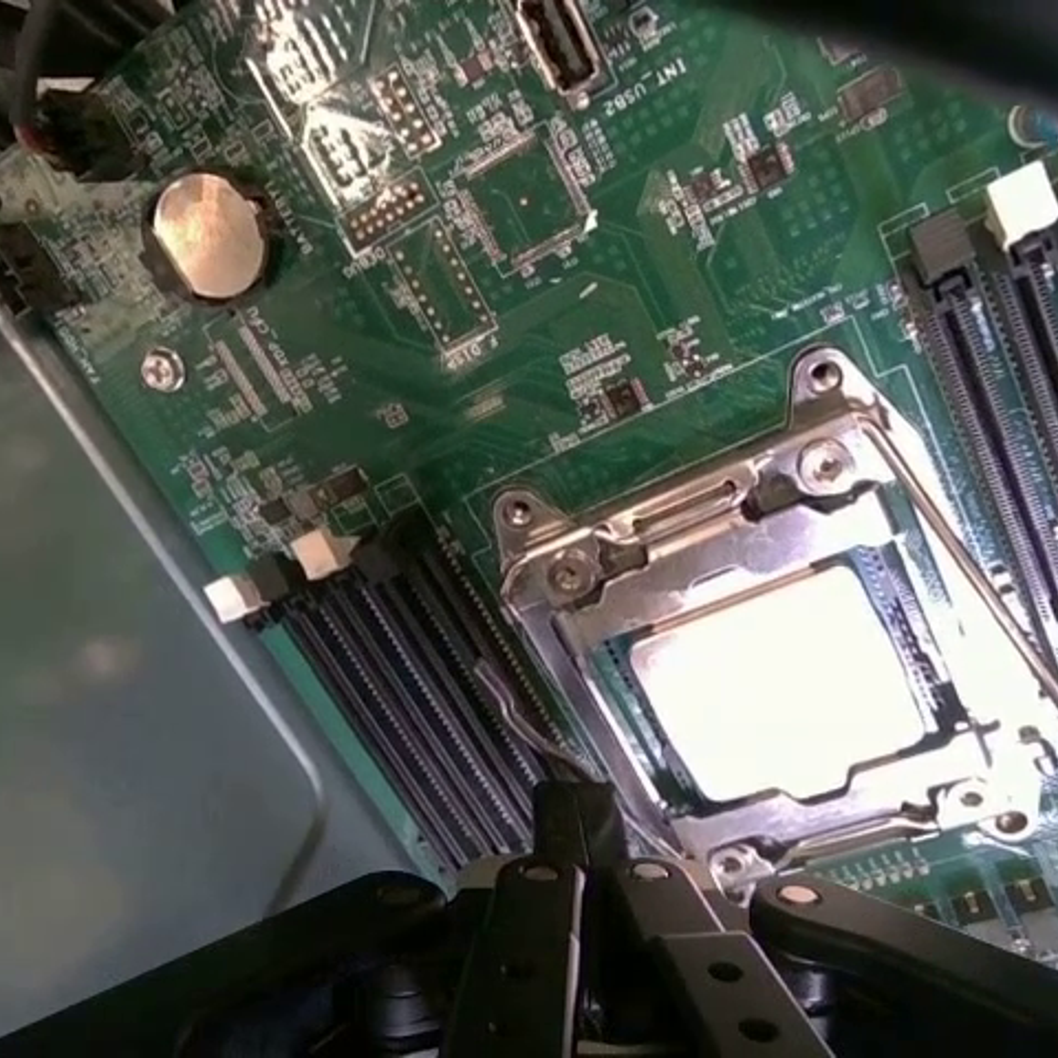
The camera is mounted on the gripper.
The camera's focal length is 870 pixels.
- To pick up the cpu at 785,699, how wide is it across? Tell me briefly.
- About 1.7 inches.
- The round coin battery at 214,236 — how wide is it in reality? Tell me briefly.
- About 0.8 inches.
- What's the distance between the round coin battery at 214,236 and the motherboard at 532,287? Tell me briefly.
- About 2.1 inches, straight-line.
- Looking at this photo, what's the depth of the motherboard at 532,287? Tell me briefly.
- Maybe 5.6 inches.
